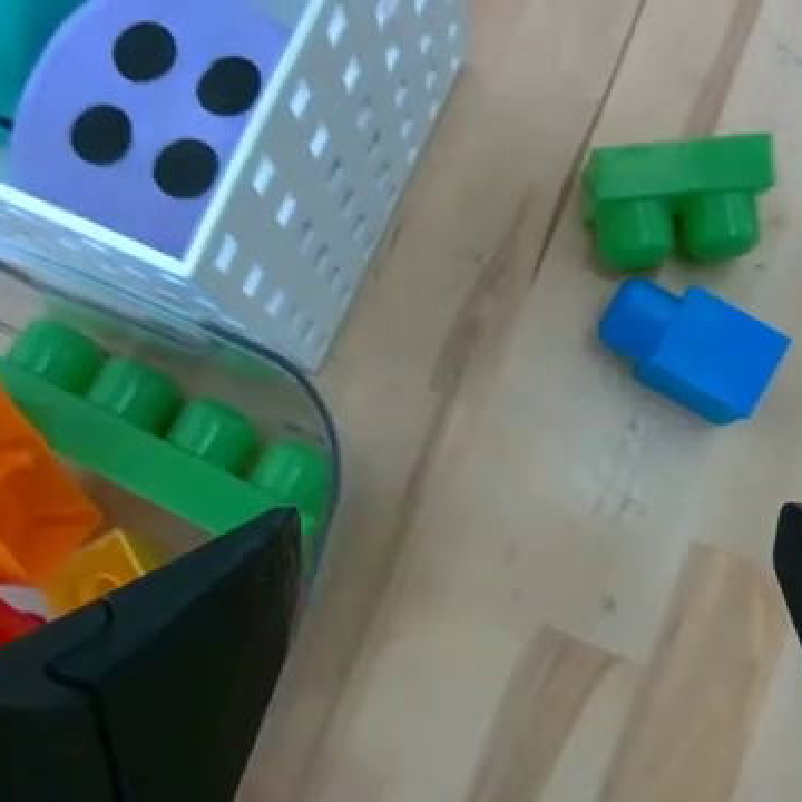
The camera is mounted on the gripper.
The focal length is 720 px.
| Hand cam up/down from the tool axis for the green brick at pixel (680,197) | Up. |
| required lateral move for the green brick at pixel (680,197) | Right. |
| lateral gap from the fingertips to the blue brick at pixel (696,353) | Right: 61 millimeters. |
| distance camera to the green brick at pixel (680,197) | 250 millimeters. |
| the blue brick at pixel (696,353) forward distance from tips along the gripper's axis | 135 millimeters. |
